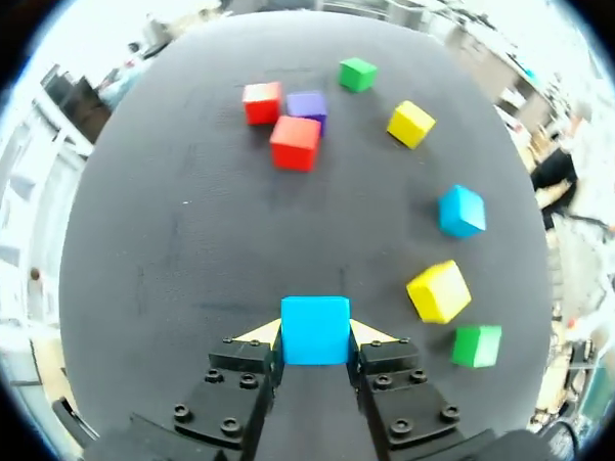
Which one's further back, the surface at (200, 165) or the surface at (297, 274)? The surface at (200, 165).
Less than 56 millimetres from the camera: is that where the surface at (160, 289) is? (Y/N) N
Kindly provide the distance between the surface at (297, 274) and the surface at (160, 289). About 111 millimetres, straight-line.
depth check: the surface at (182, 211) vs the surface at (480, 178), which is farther The surface at (480, 178) is the farther one.
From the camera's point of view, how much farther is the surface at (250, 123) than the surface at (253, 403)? 134 millimetres, approximately.
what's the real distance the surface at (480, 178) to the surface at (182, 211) Close to 305 millimetres.
